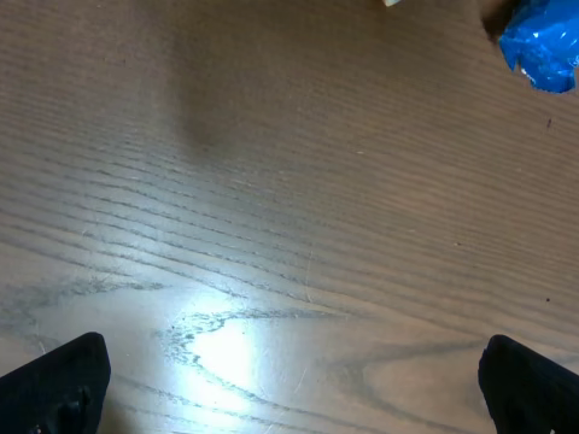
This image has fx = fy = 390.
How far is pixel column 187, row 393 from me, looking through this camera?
About 24.0 centimeters
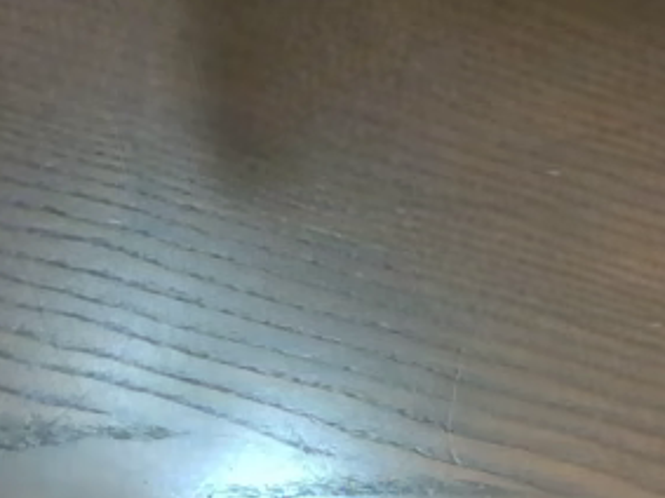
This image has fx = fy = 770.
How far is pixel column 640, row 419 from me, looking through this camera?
About 23.2 centimeters
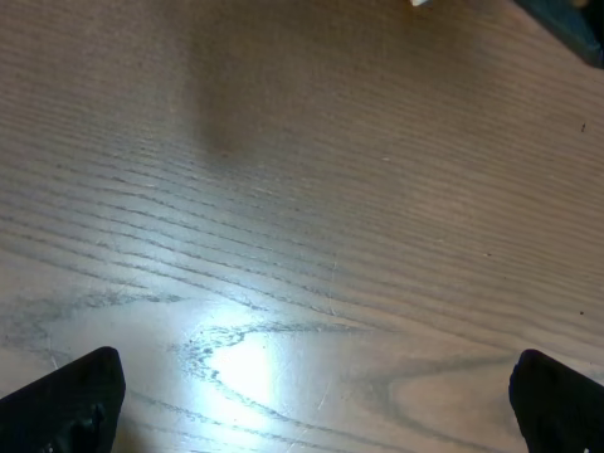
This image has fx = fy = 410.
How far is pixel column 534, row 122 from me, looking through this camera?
About 22.4 centimeters
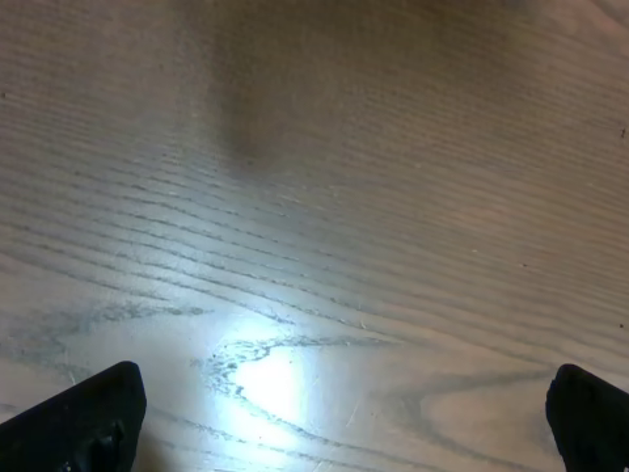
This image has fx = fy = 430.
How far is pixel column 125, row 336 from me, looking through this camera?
About 22.3 centimeters
